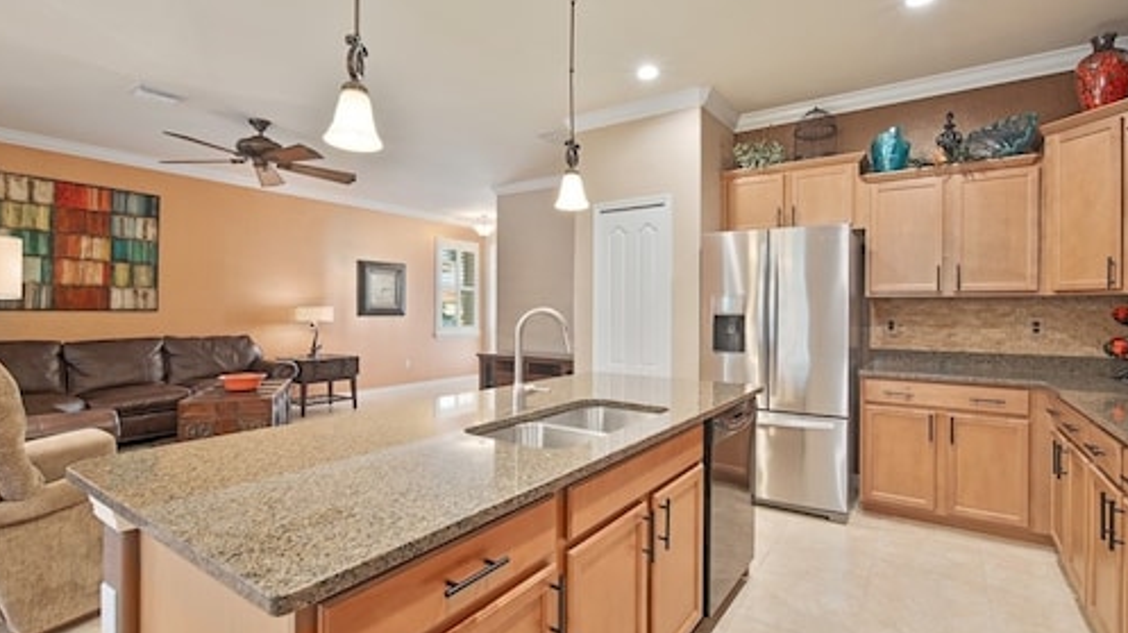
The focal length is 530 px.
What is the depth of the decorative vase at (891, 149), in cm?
340.0
